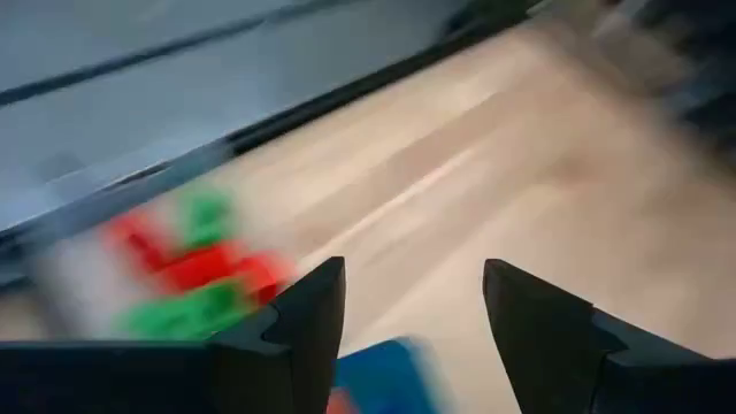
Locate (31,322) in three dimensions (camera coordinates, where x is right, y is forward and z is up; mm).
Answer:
(-275, 298, -90)

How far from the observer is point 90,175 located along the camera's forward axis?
0.338 m

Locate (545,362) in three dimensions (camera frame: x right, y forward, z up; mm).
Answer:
(34, 72, -30)

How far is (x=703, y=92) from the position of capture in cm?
61.1

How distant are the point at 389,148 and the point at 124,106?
0.312 m

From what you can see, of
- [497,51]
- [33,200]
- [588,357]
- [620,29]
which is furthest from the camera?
[620,29]

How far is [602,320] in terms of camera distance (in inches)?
2.67

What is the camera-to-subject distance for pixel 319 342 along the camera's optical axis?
0.075m

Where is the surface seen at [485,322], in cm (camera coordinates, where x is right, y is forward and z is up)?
(11.4, 37.1, -11.1)

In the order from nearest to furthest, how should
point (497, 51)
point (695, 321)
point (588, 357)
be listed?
point (588, 357)
point (695, 321)
point (497, 51)

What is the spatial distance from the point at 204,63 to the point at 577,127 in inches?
20.45

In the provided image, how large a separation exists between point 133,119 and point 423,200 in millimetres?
342

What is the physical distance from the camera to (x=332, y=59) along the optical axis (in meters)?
0.504

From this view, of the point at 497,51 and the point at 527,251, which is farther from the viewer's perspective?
the point at 497,51

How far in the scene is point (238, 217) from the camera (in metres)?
0.377

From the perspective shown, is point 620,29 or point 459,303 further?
point 620,29

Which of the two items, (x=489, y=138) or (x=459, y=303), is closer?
(x=459, y=303)

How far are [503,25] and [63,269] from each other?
26.58 inches

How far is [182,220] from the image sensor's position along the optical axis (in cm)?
35.8

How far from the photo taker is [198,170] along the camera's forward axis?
15.29 inches

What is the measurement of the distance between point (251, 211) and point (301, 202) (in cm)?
5.2

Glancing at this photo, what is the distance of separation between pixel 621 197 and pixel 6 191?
26.35 inches

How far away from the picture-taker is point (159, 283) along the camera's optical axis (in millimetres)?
322
